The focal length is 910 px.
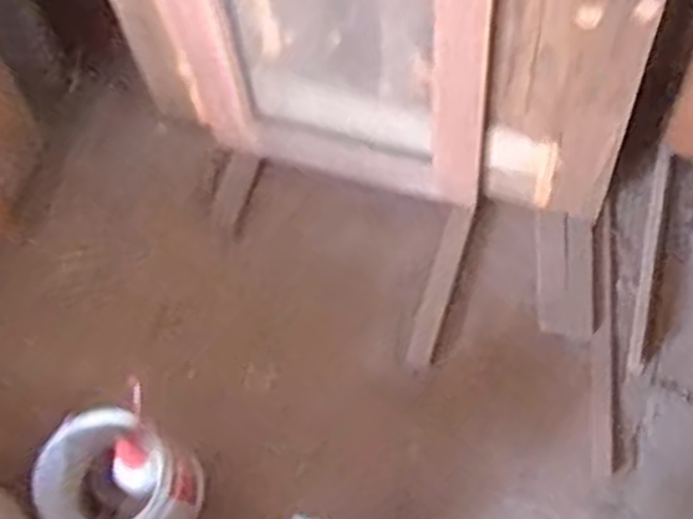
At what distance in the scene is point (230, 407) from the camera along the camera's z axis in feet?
4.863

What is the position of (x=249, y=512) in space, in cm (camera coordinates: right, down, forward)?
(-14.6, 38.4, 139.6)

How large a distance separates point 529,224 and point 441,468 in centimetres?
42.7

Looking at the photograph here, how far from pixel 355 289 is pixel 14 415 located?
58.8 cm

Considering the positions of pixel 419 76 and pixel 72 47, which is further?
pixel 72 47

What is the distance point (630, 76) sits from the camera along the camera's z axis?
1195 millimetres

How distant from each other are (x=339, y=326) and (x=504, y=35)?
53.5 centimetres

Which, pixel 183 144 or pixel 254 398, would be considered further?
pixel 183 144

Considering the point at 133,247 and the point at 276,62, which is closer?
the point at 276,62

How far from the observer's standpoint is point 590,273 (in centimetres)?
148.5

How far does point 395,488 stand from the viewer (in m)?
1.411

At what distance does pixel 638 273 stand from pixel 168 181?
81.1 centimetres

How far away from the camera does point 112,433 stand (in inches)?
51.95

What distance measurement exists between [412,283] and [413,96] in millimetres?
298

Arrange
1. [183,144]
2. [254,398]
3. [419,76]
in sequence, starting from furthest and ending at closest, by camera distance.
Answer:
[183,144] > [254,398] > [419,76]

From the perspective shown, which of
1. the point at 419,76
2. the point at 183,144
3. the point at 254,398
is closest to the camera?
the point at 419,76

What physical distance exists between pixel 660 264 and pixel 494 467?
0.449 metres

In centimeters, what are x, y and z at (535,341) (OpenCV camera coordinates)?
(30.9, 13.4, 146.5)

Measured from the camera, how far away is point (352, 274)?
4.976ft

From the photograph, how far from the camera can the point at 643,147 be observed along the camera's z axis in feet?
4.889

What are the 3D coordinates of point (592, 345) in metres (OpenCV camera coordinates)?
(0.404, 0.140, 1.454)

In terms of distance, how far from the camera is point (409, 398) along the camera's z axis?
145.0 centimetres

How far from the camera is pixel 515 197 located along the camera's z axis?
58.88 inches
